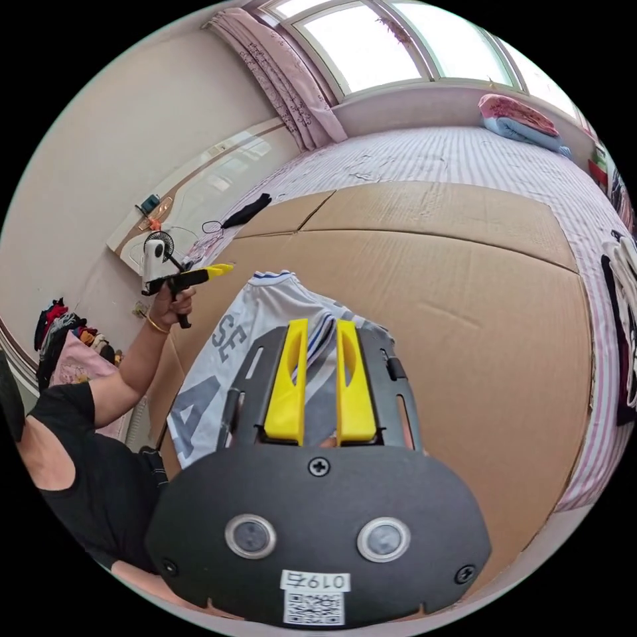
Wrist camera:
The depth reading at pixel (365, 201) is fifty-four centimetres.
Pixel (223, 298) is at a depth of sixty-two centimetres.
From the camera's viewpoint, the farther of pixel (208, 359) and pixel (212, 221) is pixel (212, 221).
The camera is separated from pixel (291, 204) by eighty-five centimetres.
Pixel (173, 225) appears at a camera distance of one hundred twenty-three centimetres.
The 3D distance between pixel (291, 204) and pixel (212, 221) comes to one hundred twelve centimetres.
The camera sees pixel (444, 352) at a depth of twenty-three centimetres.
